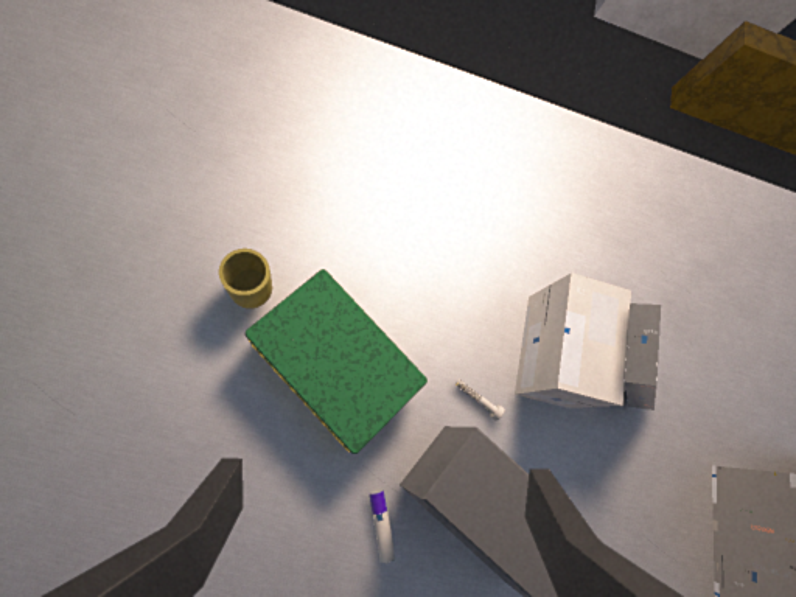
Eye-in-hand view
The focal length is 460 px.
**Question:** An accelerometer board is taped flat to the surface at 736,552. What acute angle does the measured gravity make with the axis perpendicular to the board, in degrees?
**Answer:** 90

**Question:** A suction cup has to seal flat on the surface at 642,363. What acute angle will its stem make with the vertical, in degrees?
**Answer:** 38

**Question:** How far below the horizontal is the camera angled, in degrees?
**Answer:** 71

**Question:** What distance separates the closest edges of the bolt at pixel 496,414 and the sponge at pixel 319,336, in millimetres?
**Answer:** 31

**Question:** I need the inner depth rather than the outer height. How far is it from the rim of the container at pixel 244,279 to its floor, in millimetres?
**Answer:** 37

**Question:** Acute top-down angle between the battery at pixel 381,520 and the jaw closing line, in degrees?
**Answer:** 77

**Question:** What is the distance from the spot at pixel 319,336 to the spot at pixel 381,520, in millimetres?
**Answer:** 131

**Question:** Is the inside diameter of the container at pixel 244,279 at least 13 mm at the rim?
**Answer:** yes

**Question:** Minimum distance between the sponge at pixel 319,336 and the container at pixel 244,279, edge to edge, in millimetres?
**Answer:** 15

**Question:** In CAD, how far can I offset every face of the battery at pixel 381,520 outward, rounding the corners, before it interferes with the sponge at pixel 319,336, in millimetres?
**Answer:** 31

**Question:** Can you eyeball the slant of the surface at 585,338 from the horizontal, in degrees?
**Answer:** 0

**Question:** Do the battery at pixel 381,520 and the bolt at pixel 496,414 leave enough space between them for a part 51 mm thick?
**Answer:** yes

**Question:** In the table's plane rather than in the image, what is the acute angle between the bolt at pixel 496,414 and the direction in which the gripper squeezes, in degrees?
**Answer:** 34

